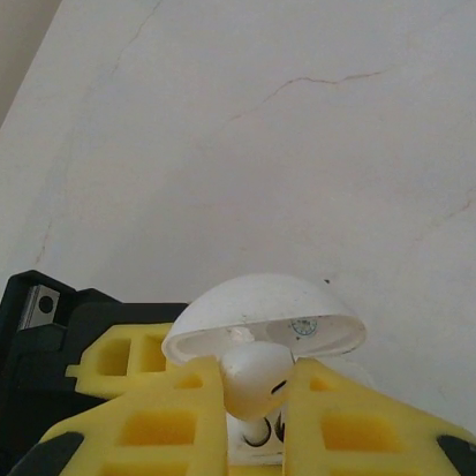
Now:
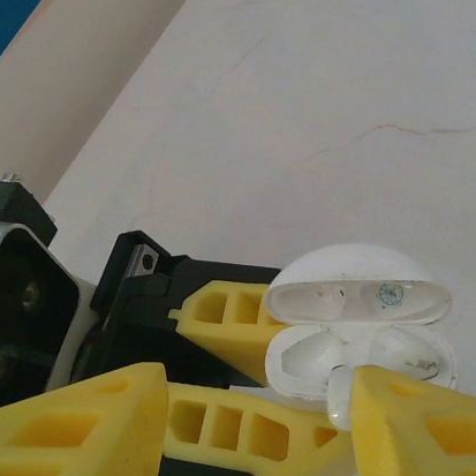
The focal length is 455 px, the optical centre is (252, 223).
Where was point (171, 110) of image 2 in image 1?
[75, 95]
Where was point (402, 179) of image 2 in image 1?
[320, 137]
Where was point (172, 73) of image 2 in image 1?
[72, 54]
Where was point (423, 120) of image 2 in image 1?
[335, 67]
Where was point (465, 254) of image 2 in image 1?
[393, 212]
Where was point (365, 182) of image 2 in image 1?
[282, 146]
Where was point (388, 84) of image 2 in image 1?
[295, 32]
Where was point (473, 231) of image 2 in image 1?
[399, 184]
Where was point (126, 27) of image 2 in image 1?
[17, 9]
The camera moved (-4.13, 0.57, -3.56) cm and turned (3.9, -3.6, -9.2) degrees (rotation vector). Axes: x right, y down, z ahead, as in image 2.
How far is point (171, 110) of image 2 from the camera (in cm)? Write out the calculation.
Same point in image 1: (75, 95)
Lens distortion: small
With the camera's turn undone = (75, 95) rotated by (-3.9, 3.6, 9.2) degrees = (129, 107)
Shift in x = 129 - 171 = -42 px
Pixels from centre = 129 - 252 = -123 px
Depth = (focal length × move right - pixels from centre × move ahead) / shift = (455 × (-4.13) - (-123) × (-3.56)) / (-42) = (-1879.15 - 437.88) / (-42) = -2317.03 / (-42) = 55.2 cm
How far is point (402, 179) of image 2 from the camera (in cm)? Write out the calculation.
Same point in image 1: (320, 137)
Lens distortion: small
With the camera's turn undone = (320, 137) rotated by (-3.9, 3.6, 9.2) degrees = (359, 182)
Shift in x = 359 - 402 = -43 px
Pixels from centre = 359 - 252 = 107 px
Depth = (focal length × move right - pixels from centre × move ahead) / shift = (455 × (-4.13) - 107 × (-3.56)) / (-43) = (-1879.15 - (-380.92)) / (-43) = -1498.23 / (-43) = 34.8 cm
